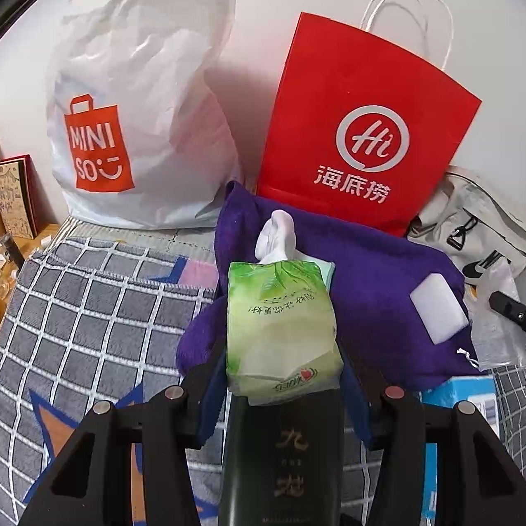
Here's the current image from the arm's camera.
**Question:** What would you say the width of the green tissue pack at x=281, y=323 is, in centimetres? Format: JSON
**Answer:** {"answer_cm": 4.9}

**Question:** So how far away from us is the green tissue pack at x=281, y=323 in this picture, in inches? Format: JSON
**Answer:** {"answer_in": 4.4}

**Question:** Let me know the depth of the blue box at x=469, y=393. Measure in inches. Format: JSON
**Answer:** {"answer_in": 7.4}

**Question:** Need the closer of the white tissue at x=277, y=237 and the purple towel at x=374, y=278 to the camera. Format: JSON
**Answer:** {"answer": "white tissue"}

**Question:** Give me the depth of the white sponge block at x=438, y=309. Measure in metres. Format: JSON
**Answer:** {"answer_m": 0.286}

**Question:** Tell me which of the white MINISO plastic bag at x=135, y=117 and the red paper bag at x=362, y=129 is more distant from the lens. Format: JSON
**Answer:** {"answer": "red paper bag"}

